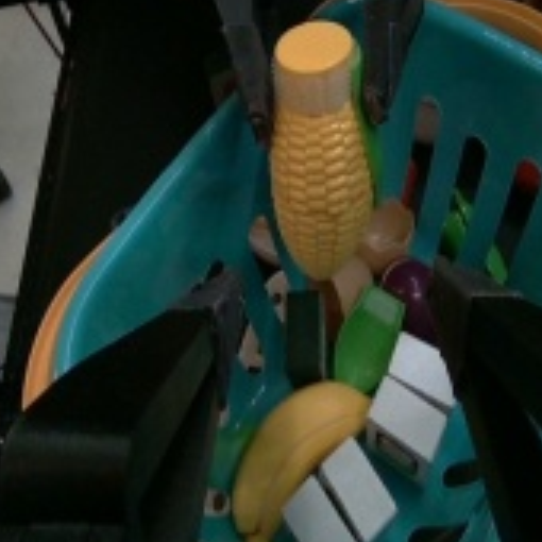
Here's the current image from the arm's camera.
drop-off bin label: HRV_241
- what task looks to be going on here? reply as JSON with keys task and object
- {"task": "picking up or placing toy food at a basket", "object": "toy corn"}
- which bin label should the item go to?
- It should go to the bin labelled HRV_241.
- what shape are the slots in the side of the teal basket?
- long with rounded ends
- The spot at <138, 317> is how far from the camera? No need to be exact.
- 23 centimeters.
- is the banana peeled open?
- No, the banana isn't peeled open.
